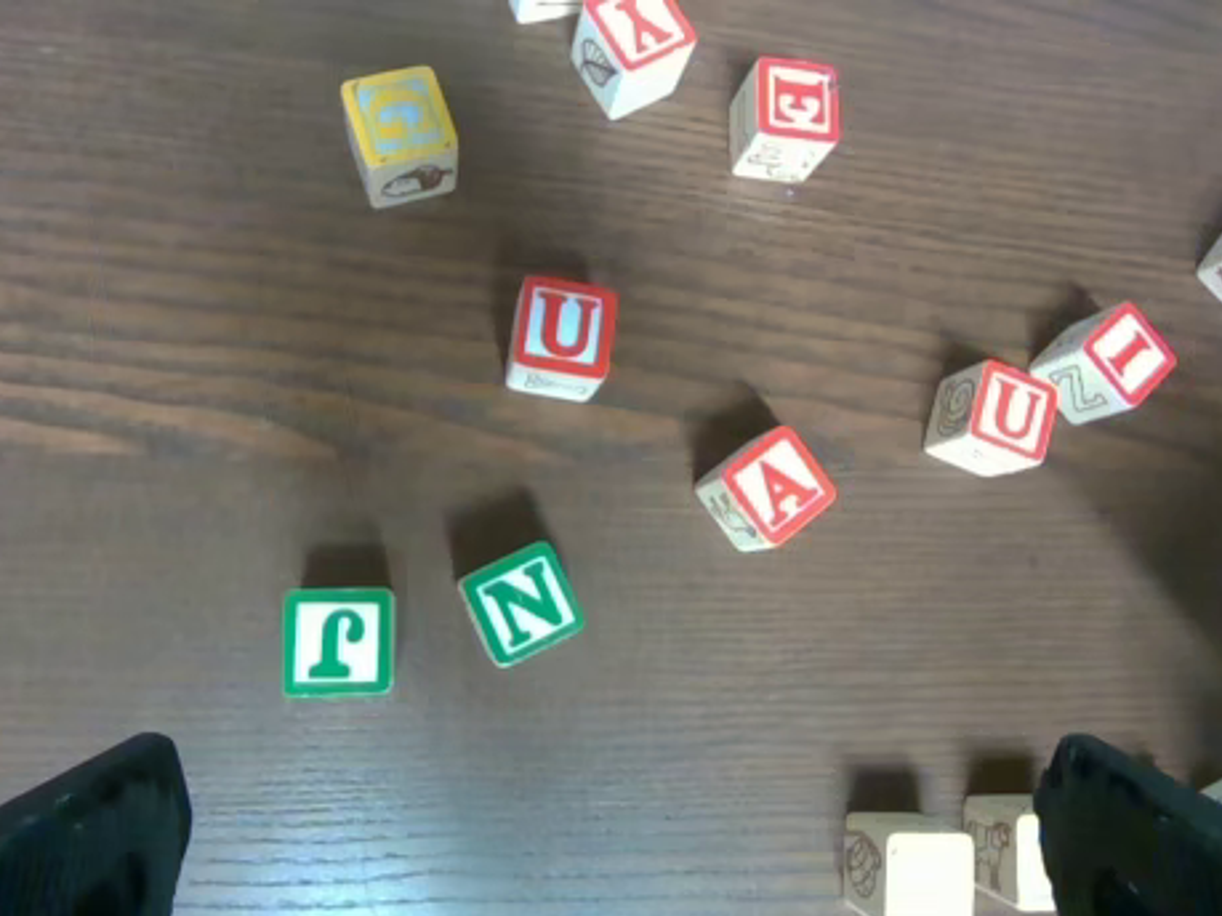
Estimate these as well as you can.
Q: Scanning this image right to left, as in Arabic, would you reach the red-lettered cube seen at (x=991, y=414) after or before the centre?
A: before
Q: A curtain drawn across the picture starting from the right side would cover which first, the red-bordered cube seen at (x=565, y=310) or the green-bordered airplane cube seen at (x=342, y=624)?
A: the red-bordered cube
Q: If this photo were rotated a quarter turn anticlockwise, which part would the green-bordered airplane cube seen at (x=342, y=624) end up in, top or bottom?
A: bottom
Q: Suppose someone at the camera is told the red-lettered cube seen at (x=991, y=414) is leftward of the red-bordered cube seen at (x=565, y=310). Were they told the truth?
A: no
